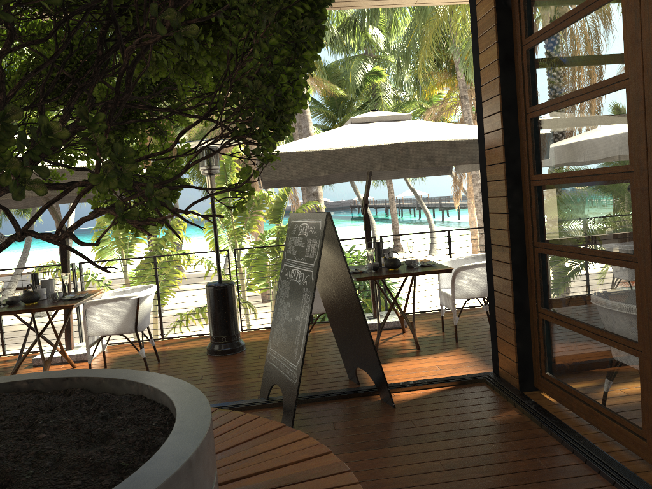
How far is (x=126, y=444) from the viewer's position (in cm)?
163

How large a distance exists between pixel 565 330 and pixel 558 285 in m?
0.29

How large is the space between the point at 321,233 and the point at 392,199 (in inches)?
1245

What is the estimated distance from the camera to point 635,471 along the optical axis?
9.23ft

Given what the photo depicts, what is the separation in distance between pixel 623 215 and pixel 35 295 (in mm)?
4758

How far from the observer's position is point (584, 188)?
321 centimetres

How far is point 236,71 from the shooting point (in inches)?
43.4

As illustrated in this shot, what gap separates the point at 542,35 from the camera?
3.51 m

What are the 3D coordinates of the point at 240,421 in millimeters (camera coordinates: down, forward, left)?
(832, 2506, 380)

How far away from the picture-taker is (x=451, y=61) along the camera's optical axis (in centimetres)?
2513

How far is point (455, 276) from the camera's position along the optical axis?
213 inches

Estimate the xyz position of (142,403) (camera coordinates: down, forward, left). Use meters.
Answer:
(0.60, 2.00, 0.65)

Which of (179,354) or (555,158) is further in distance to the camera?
(179,354)

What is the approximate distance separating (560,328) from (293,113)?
9.60 feet

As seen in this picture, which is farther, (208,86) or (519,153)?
(519,153)

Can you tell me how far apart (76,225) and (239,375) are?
4.02 m

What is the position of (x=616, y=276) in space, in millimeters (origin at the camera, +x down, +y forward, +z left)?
(227, 2987, -1538)

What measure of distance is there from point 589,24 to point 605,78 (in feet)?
1.08

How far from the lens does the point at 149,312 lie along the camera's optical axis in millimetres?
5358

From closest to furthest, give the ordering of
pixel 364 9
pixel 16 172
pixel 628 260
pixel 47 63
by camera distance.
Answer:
pixel 16 172
pixel 47 63
pixel 628 260
pixel 364 9

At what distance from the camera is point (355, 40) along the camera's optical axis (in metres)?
24.8

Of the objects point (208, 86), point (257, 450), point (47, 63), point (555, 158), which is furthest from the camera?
point (555, 158)

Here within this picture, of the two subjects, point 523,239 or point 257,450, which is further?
point 523,239
